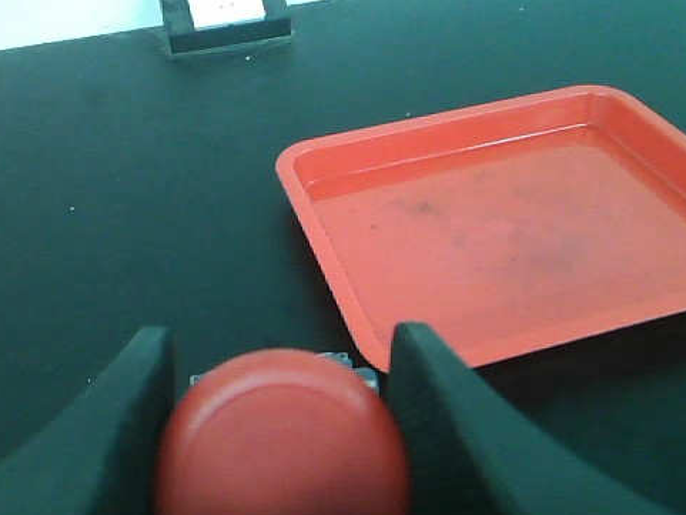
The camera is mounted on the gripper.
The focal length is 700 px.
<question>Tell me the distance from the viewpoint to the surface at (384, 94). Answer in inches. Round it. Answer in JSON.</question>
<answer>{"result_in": 29}</answer>
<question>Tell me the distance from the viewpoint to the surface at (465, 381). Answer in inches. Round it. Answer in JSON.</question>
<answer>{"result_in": 4}</answer>
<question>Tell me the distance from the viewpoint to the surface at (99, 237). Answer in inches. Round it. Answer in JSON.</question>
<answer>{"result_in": 22}</answer>
